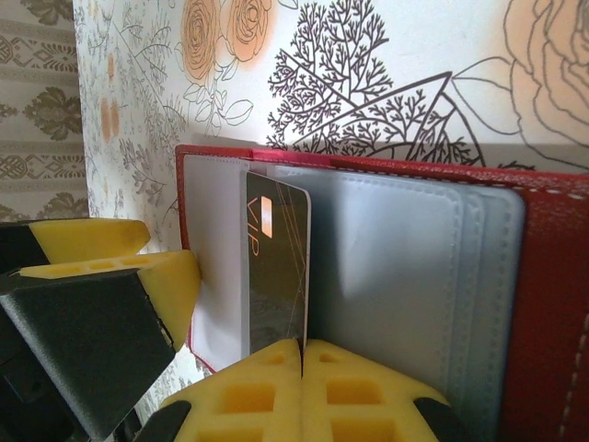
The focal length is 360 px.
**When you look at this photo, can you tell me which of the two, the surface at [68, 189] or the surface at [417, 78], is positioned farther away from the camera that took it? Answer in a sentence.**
Out of the surface at [68, 189] and the surface at [417, 78], the one further from the camera is the surface at [68, 189].

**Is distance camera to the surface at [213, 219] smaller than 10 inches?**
yes

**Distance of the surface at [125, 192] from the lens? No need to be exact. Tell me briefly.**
The depth at the surface at [125, 192] is 11 inches.

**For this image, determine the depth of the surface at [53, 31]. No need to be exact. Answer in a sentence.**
The camera is separated from the surface at [53, 31] by 18 inches.

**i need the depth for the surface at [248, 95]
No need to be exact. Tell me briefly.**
The depth of the surface at [248, 95] is 5 inches.

